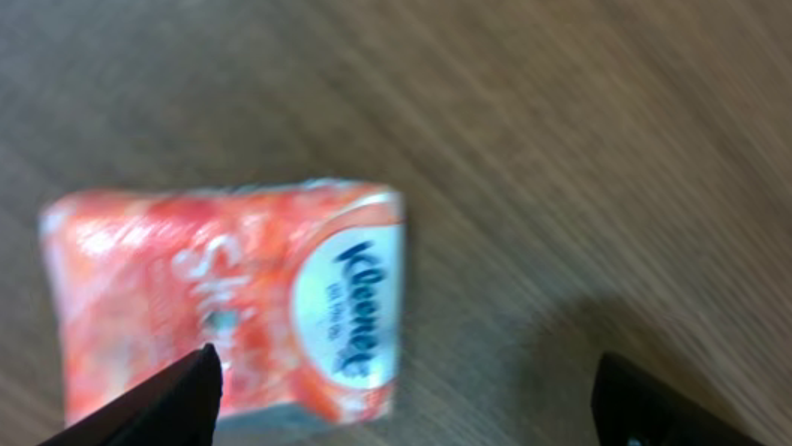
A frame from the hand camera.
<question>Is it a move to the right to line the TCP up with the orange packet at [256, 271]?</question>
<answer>nope</answer>
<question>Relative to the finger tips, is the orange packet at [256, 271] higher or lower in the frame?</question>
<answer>higher</answer>
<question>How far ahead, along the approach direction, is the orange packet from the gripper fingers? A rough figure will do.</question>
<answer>3 centimetres</answer>
